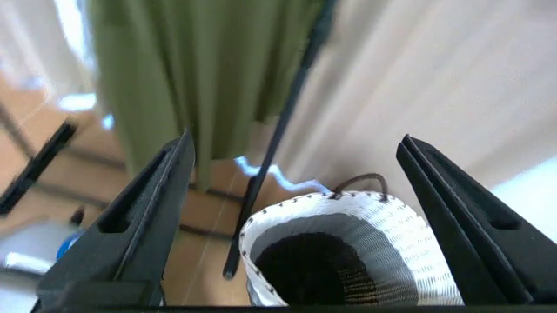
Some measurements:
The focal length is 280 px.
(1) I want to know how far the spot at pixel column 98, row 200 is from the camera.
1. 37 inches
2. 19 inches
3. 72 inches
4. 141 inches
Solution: 1
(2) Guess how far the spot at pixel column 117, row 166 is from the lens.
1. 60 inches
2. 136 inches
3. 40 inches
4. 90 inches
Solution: 3
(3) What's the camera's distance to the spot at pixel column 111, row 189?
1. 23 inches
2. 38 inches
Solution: 2
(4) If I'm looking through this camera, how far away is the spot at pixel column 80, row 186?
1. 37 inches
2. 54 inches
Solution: 1
